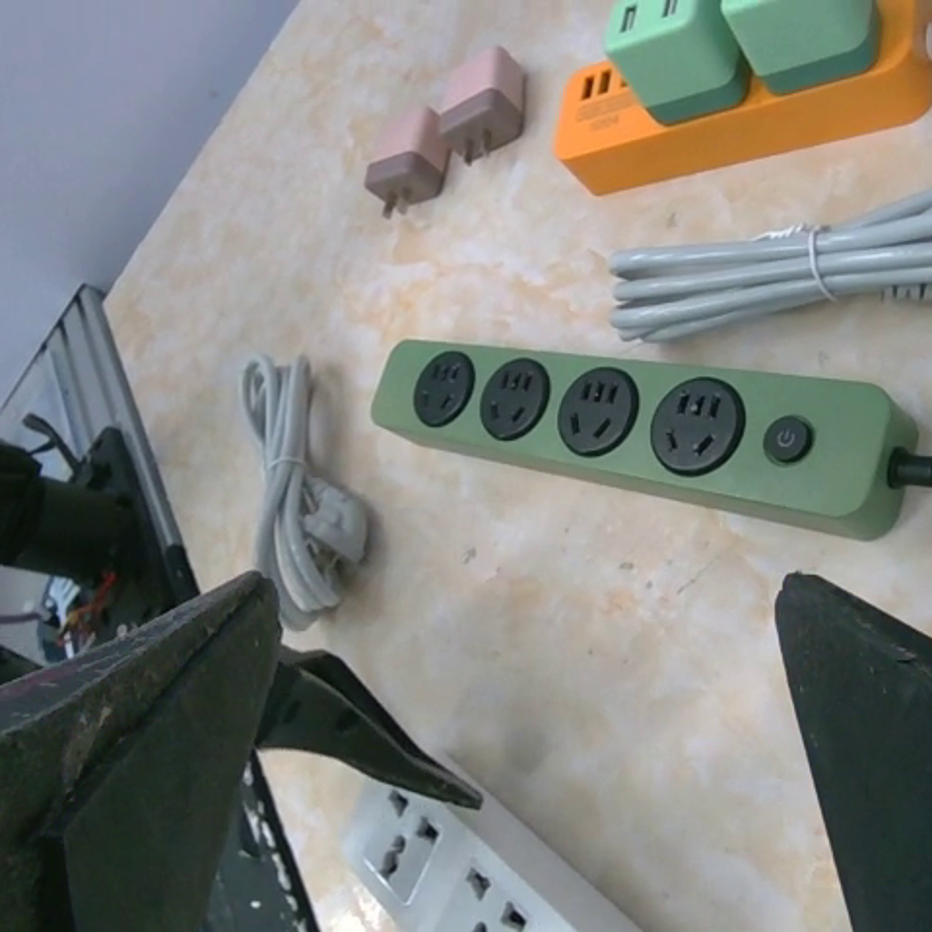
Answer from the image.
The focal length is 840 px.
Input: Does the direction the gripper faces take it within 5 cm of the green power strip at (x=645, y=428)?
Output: No.
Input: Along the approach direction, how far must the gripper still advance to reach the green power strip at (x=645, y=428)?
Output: 13.2 cm.
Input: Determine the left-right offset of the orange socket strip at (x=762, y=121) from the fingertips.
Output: 8.5 cm right.
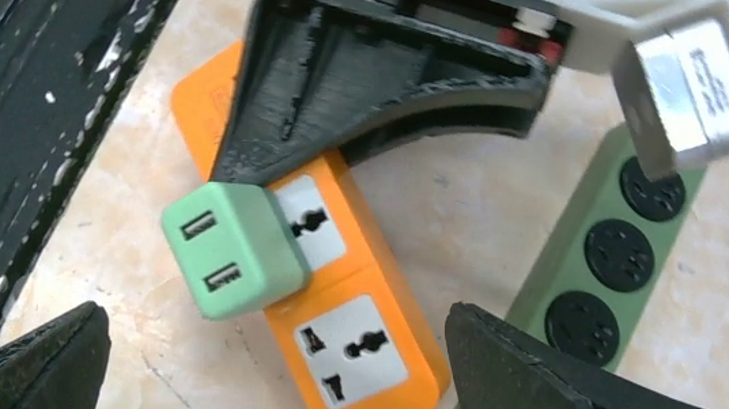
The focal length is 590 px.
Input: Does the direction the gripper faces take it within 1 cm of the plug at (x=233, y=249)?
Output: No.
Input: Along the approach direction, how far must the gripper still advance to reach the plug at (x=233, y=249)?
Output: 3.6 cm.
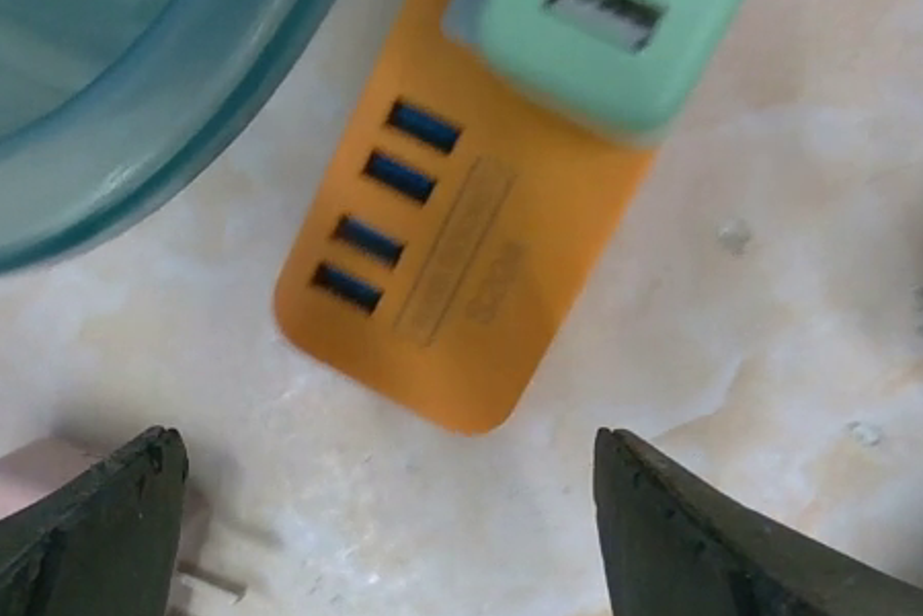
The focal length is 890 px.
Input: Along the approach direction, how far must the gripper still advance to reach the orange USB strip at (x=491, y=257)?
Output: 2.5 cm.
